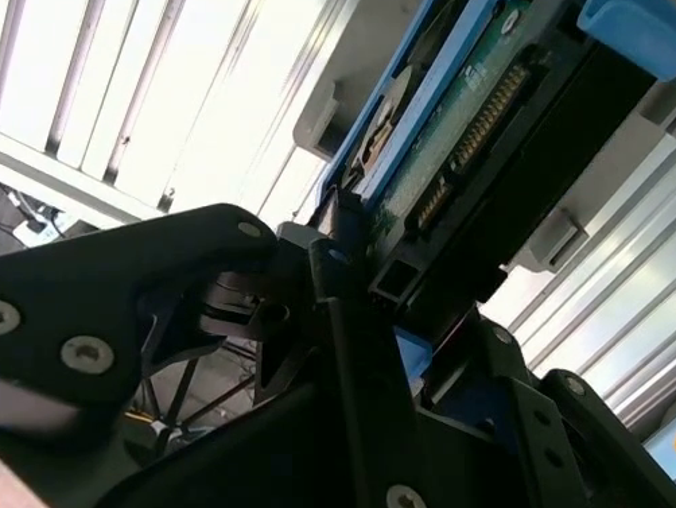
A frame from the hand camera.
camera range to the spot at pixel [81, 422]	2.5 in
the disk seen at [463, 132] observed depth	4.2 in
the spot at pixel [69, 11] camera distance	12.7 in
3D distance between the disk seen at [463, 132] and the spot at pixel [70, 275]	2.9 in
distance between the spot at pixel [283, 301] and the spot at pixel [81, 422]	2.1 in
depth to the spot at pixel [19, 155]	14.4 in
